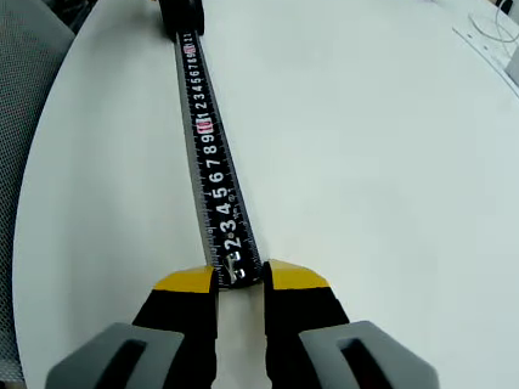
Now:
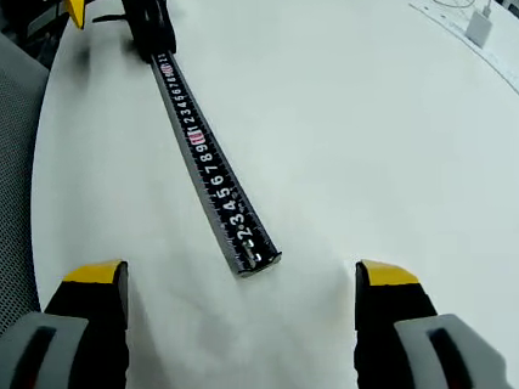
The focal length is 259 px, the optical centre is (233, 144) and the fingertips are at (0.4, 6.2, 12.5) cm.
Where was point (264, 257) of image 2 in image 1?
[248, 275]
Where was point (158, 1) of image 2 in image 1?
out of view
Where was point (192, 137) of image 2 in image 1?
[200, 125]
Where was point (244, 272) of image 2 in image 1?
[222, 287]
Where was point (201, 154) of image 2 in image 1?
[205, 145]
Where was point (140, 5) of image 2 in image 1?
out of view
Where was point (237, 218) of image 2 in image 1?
[229, 224]
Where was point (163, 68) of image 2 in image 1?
[186, 48]
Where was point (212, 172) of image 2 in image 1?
[212, 166]
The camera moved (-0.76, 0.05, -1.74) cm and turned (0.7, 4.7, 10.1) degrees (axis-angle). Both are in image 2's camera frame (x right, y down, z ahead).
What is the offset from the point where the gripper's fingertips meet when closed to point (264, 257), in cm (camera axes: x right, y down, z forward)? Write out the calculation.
Match in image 1: (248, 275)
Lens distortion: too large to triangulate
Depth ≈ 12.8 cm
Right of the camera ≈ 1.7 cm
Down from the camera ≈ 6.0 cm
Offset = (right, down, depth) - fingertips = (1.7, 6.0, 12.8) - (0.4, 6.2, 12.5) = (1.3, -0.2, 0.3) cm
Is that point where the fingertips would close? yes
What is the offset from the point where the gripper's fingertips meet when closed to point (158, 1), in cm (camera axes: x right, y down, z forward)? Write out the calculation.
Match in image 1: out of view, so can't triangulate
Depth ≈ 23.1 cm
Right of the camera ≈ -7.8 cm
Down from the camera ≈ -14.8 cm
Offset = (right, down, depth) - fingertips = (-7.8, -14.8, 23.1) - (0.4, 6.2, 12.5) = (-8.2, -21.0, 10.6) cm
Is that point where the fingertips would close? no
